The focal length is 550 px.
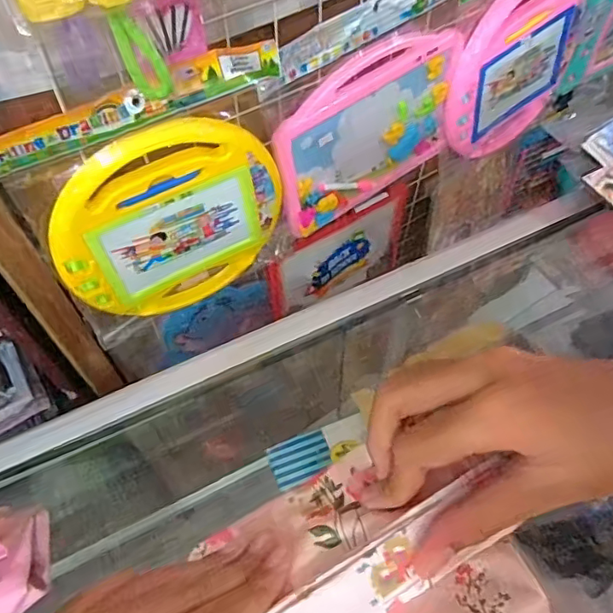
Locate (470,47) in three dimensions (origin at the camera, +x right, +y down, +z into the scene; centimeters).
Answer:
(22.3, -35.1, 74.8)

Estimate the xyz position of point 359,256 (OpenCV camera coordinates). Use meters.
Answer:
(0.095, -0.090, 0.995)

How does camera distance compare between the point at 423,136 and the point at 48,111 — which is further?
the point at 423,136

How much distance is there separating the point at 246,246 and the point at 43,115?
12.57 inches

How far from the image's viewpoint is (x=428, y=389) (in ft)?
0.721

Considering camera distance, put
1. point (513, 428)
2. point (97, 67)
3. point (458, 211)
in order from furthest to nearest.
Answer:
1. point (458, 211)
2. point (97, 67)
3. point (513, 428)

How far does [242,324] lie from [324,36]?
0.495 m

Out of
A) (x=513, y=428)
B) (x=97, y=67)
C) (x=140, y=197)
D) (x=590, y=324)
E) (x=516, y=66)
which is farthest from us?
(x=516, y=66)

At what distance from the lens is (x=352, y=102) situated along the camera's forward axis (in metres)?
0.708

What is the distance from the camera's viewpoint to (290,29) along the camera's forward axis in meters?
0.598

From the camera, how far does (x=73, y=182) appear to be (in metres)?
0.563

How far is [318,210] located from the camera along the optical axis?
79.6 cm

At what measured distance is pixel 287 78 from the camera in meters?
0.616

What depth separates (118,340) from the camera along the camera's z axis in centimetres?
75.8

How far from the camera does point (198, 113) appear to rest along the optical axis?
1.913ft

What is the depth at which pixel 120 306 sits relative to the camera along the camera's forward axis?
0.704 m

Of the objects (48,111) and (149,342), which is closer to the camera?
(48,111)

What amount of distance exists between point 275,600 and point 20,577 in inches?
10.65

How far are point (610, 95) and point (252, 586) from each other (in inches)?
46.30

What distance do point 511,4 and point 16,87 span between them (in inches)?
24.69

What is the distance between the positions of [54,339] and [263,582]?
0.616 m

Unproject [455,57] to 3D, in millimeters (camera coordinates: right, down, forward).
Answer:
(202, -338, 750)
